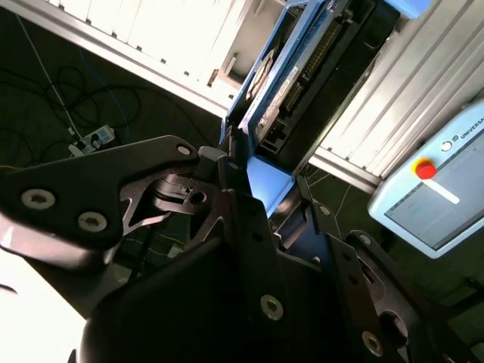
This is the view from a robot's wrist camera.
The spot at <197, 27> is 0.0cm above the table.
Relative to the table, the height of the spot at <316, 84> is 36.1cm.
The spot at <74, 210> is 44.1cm above the table.
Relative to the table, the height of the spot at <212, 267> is 44.1cm.
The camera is 49.7cm above the table.
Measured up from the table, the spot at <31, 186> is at 43.9cm.
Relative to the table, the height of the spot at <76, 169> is 42.7cm.
